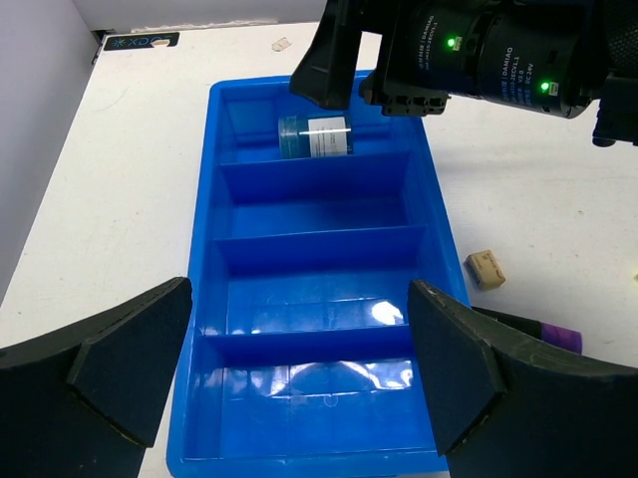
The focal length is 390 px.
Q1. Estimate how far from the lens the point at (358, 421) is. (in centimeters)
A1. 30.7cm.

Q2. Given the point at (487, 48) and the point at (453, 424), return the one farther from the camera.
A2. The point at (487, 48).

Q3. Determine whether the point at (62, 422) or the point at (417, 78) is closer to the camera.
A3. The point at (62, 422).

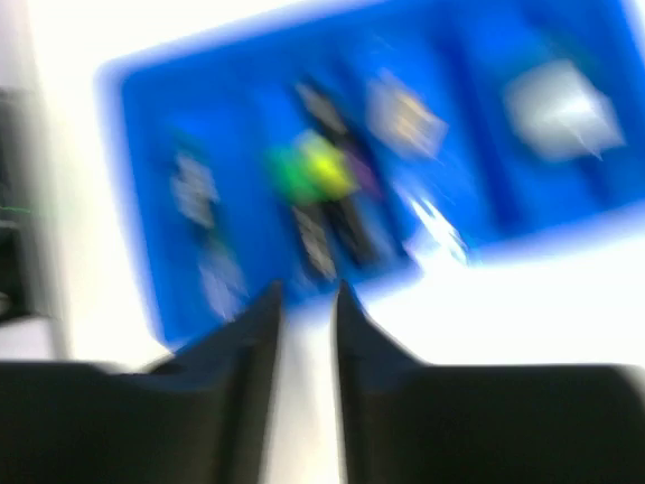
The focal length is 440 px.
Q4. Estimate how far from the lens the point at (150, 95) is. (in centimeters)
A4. 34.4cm.

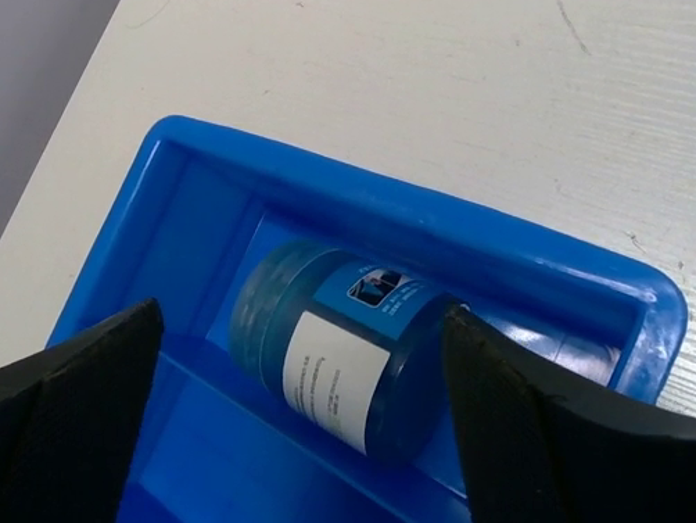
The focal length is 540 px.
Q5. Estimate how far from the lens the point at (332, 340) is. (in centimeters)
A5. 17.9cm.

